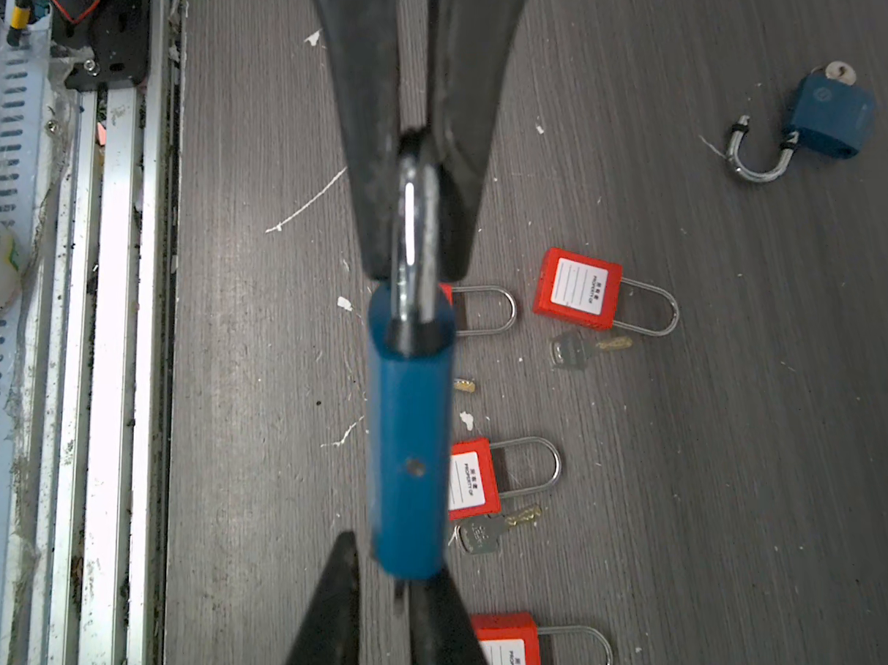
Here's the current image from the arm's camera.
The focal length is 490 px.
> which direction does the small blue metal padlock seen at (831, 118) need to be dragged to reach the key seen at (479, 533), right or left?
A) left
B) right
A
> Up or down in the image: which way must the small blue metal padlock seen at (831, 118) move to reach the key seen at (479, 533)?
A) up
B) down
B
